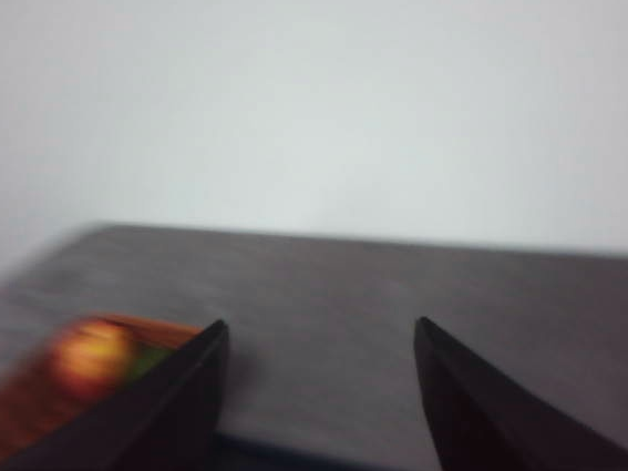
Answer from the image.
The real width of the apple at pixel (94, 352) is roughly 0.08 m.
